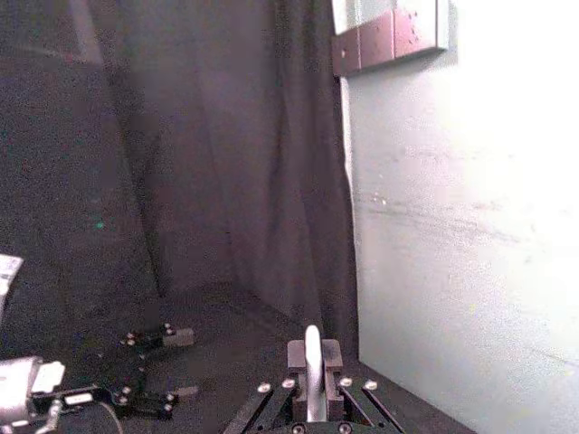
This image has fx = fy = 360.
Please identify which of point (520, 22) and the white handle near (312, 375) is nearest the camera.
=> The white handle near (312, 375) is in front.
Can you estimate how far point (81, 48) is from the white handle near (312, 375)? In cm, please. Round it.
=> That's roughly 74 centimeters.
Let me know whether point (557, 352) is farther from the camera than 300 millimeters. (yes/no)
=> yes
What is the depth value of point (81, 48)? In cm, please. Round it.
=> The camera is 65 centimeters from point (81, 48).
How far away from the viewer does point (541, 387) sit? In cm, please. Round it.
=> About 62 centimeters from the camera.
